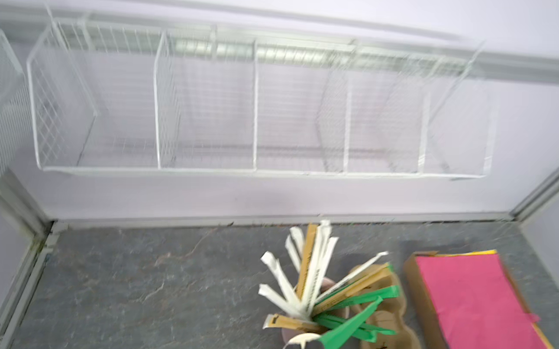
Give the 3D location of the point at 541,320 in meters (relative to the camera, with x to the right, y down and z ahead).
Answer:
(0.566, 0.296, 0.577)

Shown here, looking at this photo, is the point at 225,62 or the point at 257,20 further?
the point at 225,62

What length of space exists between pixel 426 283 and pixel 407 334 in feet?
0.365

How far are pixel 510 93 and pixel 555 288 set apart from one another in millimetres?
460

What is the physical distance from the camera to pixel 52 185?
58.5 cm

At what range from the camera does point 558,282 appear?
0.646 metres

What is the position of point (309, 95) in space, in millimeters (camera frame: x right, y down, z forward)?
(51, -121, 491)

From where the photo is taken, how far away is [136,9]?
0.387 meters

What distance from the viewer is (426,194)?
70.9 centimetres

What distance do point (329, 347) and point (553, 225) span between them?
855 millimetres

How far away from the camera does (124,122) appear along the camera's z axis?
0.500 m

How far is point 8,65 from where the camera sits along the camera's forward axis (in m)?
0.379

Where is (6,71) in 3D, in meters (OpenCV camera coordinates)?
(-0.323, -0.113, 0.378)

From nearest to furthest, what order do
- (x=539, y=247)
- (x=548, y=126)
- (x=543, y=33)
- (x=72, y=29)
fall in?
(x=72, y=29)
(x=543, y=33)
(x=548, y=126)
(x=539, y=247)

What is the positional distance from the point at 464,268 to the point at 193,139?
23.55 inches

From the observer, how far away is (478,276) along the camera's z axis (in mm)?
577

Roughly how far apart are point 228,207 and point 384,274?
0.386m

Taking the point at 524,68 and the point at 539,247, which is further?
the point at 539,247

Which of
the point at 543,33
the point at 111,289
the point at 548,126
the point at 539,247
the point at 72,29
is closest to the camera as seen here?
the point at 72,29

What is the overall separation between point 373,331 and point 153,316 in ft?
1.269

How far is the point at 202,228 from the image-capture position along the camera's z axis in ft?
2.144

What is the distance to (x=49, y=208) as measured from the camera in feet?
2.046

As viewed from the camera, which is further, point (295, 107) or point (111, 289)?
point (111, 289)
